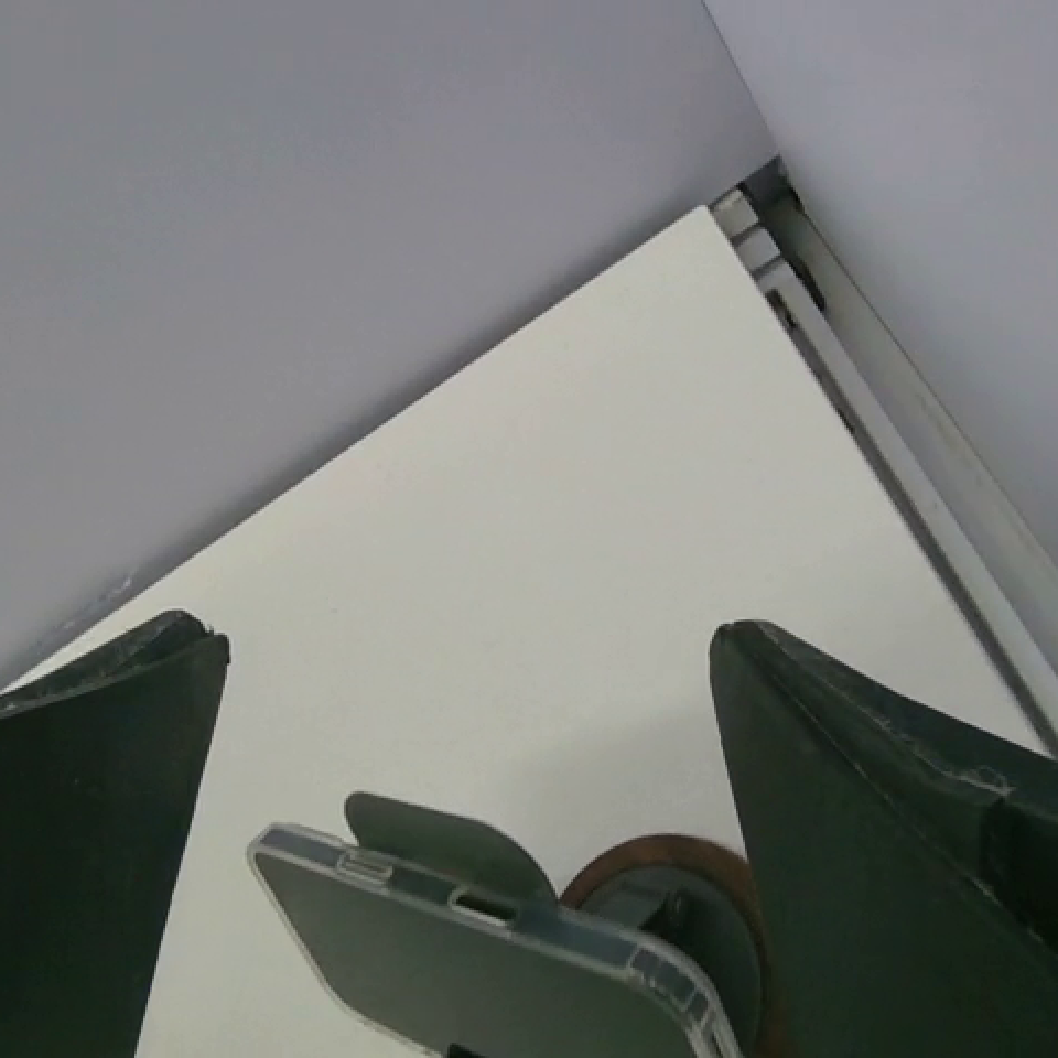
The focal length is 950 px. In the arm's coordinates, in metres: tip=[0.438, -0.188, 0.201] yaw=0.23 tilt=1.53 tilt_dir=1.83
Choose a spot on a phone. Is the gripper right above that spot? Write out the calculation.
Phone: at (483, 975)
Going straight down, the gripper lands at: (860, 916)
Error right in the picture ≈ -0.062 m
Error up in the picture ≈ -0.025 m
Picture right, in the arm's axes = (cos(yaw), sin(yaw)) = (cos(0.23), sin(0.23)) = (0.974, 0.228)
Picture up, in the arm's axes = (-sin(yaw), cos(yaw)) = (-0.228, 0.974)
Move = error right · picture right + error up · picture up = -0.062 · (0.974, 0.228) + (-0.025) · (-0.228, 0.974) = (-0.055, -0.038) m
Goal = tip + move = (0.438, -0.188) + (-0.055, -0.038) = (0.383, -0.226) m
Length of the move = √((-0.055)² + (-0.038)²) = 0.067 m
Lined up (within 0.02 m)? 0.067 ≥ 0.02, so no
